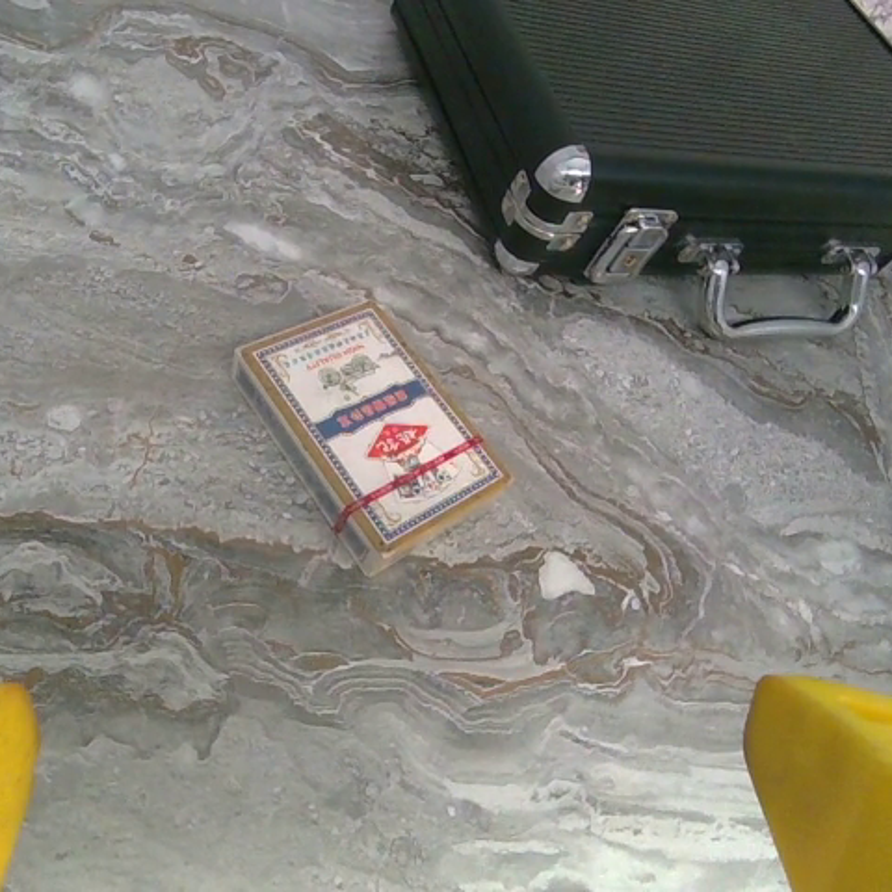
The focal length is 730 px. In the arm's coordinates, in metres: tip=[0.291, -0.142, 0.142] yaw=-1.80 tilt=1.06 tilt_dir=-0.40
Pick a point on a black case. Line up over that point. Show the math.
Black case: at (703, 112)
Where the gripper would land: (252, 828)
Error right in the image ≈ 0.162 m
Error up in the image ≈ 0.285 m
Image right, in the arm's axes = (cos(yaw), sin(yaw)) = (cos(-1.80), sin(-1.80)) = (-0.227, -0.974)
Image up, in the arm's axes = (-sin(yaw), cos(yaw)) = (0.974, -0.227)
Move = error right × image right + error up × image up = 0.162 × (-0.227, -0.974) + 0.285 × (0.974, -0.227) = (0.241, -0.222) m
Target = tip + move = (0.291, -0.142) + (0.241, -0.222) = (0.532, -0.364) m
Length of the move = √(0.241² + (-0.222)²) = 0.328 m
Lined up before the move (within 0.02 m)? 0.328 ≥ 0.02, so no
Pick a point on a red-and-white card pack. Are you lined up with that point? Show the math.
Red-and-white card pack: at (372, 432)
Where the gripper would land: (252, 828)
Error right in the image ≈ 0.026 m
Error up in the image ≈ 0.119 m
Image right, in the arm's axes = (cos(yaw), sin(yaw)) = (cos(-1.80), sin(-1.80)) = (-0.227, -0.974)
Image up, in the arm's axes = (-sin(yaw), cos(yaw)) = (0.974, -0.227)
Move = error right × image right + error up × image up = 0.026 × (-0.227, -0.974) + 0.119 × (0.974, -0.227) = (0.110, -0.052) m
Target = tip + move = (0.291, -0.142) + (0.110, -0.052) = (0.401, -0.194) m
Length of the move = √(0.110² + (-0.052)²) = 0.122 m
Lined up (within 0.02 m)? 0.122 ≥ 0.02, so no
